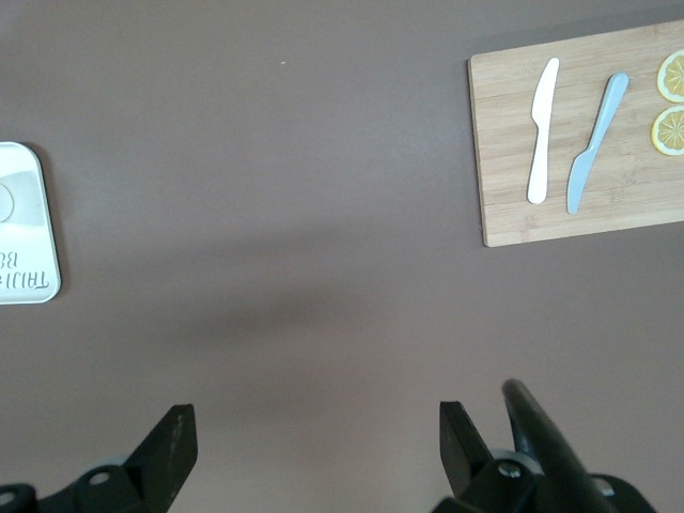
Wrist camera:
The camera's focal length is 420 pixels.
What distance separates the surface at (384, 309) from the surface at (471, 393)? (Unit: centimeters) 17.8 centimeters
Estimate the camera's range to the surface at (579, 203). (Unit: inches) 20.6 inches
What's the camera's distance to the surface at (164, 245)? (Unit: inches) 22.3 inches
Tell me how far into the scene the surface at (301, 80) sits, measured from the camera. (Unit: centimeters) 52.1 centimeters
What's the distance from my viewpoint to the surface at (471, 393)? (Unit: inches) 23.2 inches
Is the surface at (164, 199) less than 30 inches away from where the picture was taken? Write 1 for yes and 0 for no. 1
